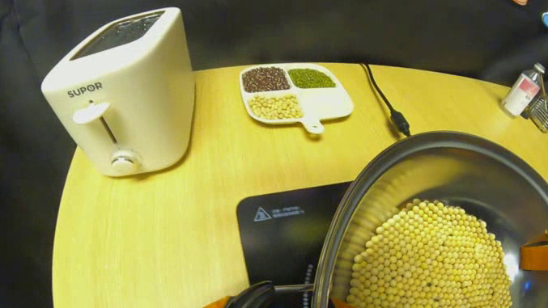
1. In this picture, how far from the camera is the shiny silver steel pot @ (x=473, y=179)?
18.1 cm from the camera.
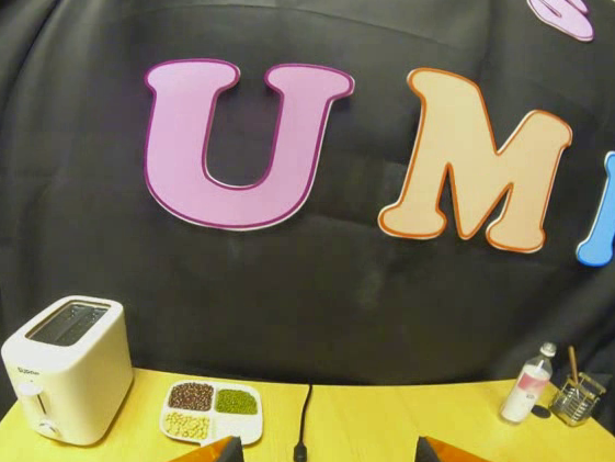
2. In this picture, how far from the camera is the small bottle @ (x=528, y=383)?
46.2 cm from the camera.
